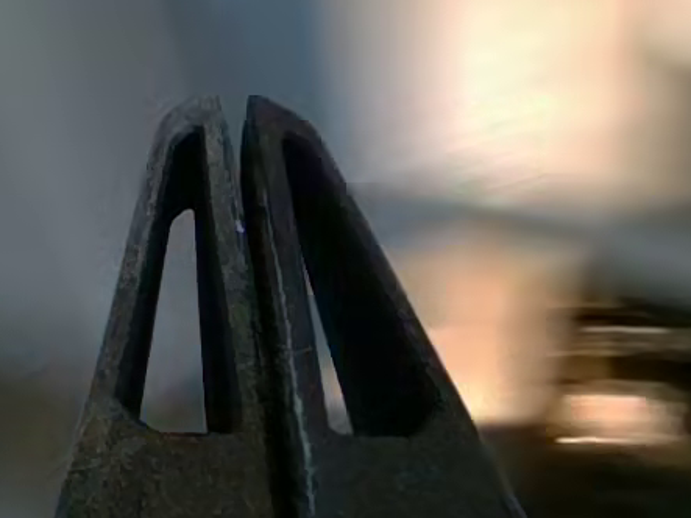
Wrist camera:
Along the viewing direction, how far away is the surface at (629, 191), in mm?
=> I'd estimate 428 millimeters.
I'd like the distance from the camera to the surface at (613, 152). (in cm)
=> Its depth is about 44.0 centimeters.
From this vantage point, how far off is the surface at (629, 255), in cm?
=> I'd estimate 41.8 centimeters.
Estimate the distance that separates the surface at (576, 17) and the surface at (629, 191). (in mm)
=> Around 100 millimeters.
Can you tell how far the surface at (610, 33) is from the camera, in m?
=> Somewhere near 0.477 meters.
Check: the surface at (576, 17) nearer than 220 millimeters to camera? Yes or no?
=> no
